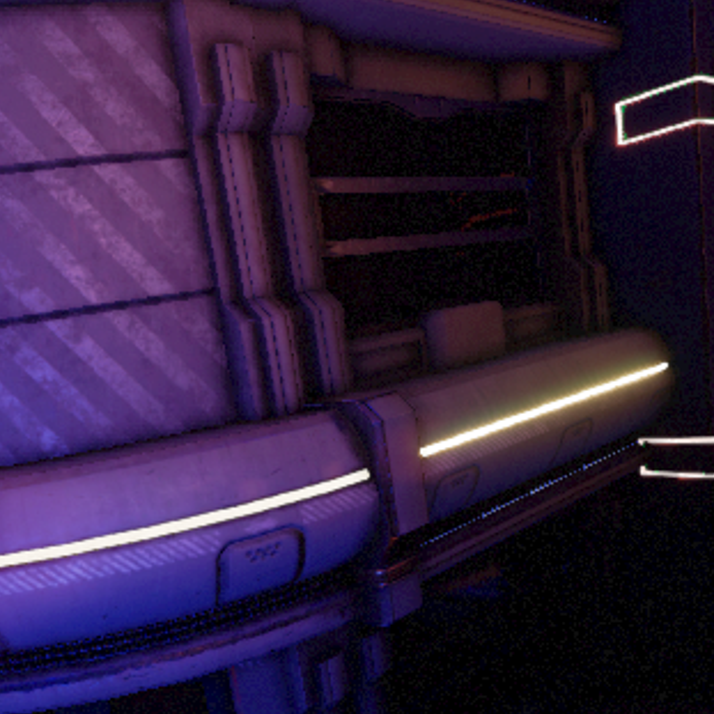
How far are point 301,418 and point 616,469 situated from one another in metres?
4.79

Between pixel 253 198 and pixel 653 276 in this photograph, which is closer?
pixel 253 198

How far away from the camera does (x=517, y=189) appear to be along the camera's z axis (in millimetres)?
8946

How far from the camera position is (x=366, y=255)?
7.25 m

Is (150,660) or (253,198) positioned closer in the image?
(150,660)

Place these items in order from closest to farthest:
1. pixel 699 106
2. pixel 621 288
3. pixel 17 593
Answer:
pixel 17 593, pixel 699 106, pixel 621 288

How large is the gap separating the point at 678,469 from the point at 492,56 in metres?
5.06

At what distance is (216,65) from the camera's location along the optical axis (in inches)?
216

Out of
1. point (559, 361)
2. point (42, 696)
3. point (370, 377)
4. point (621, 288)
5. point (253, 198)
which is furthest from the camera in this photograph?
point (621, 288)

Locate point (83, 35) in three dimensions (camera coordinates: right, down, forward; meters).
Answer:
(-1.90, -2.14, 5.34)

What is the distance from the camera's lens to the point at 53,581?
169 inches

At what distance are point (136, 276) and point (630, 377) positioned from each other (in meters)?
5.43

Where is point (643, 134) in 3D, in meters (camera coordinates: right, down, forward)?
(3.10, -2.33, 8.90)

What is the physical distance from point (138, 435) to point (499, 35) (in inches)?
203

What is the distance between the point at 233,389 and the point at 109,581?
1.86 m

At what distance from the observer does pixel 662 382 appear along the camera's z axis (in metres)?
8.67

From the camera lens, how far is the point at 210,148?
567 centimetres

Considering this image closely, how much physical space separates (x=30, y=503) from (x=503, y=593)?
594 centimetres

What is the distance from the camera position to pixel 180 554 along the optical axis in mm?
4502

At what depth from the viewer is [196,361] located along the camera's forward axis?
18.4 ft

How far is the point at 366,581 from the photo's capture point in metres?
5.54

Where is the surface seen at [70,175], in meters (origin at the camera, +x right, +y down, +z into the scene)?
(-2.03, -1.22, 5.27)

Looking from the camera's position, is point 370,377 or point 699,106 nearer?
point 370,377
